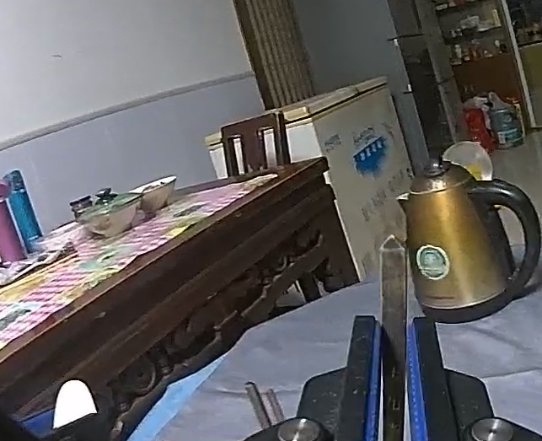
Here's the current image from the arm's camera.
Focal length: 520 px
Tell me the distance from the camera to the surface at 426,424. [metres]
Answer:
Depth: 0.09 m.
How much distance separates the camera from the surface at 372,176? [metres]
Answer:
2.47 m.
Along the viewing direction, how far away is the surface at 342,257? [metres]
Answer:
Estimated at 1.30 m.
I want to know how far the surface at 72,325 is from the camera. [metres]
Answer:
The camera is 0.67 m from the surface at 72,325.
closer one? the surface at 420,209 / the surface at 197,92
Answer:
The surface at 420,209 is the nearer one.
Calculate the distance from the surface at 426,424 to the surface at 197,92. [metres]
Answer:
roughly 2.52 m
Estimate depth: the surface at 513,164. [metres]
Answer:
The surface at 513,164 sits about 3.45 m away.
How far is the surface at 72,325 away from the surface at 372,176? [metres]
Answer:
Estimated: 1.99 m.
